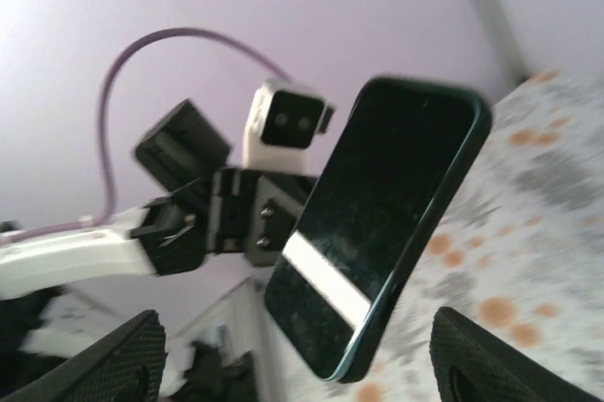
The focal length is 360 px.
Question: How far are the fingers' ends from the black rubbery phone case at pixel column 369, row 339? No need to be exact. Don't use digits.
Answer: eight centimetres

